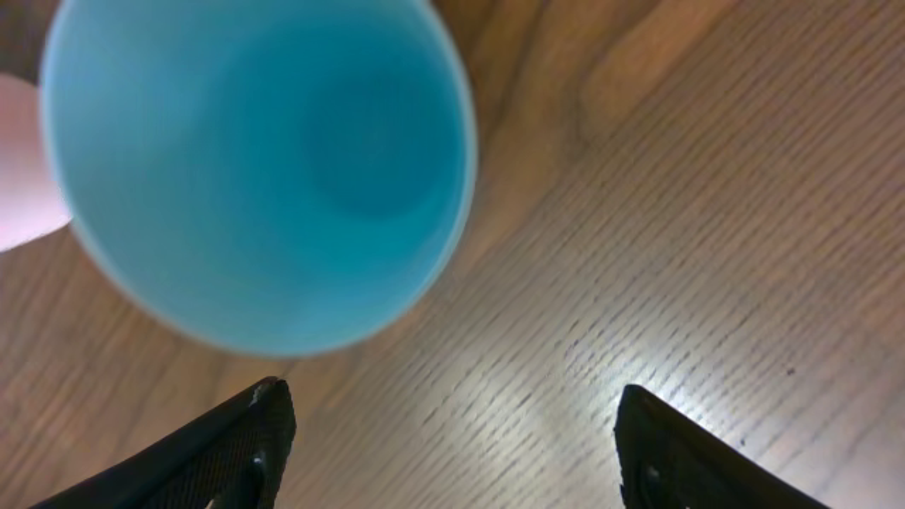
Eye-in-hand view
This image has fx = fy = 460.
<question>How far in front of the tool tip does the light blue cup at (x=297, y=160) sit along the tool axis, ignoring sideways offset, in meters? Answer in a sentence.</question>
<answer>Along where the gripper points, the separation between its tips and the light blue cup at (x=297, y=160) is 0.082m.</answer>
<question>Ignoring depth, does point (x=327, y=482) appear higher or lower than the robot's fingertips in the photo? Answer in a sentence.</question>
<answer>In the photo, point (x=327, y=482) appears lower than the robot's fingertips.</answer>
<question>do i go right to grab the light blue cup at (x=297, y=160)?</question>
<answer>No.</answer>
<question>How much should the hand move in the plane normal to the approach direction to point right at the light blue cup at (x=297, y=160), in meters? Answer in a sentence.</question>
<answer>Aligning the claw with the light blue cup at (x=297, y=160) in the gripper's own frame takes 0.052m to the left and 0.035m up.</answer>
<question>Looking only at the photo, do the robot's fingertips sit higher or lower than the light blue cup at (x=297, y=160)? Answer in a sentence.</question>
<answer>The robot's fingertips are lower in the photo.</answer>
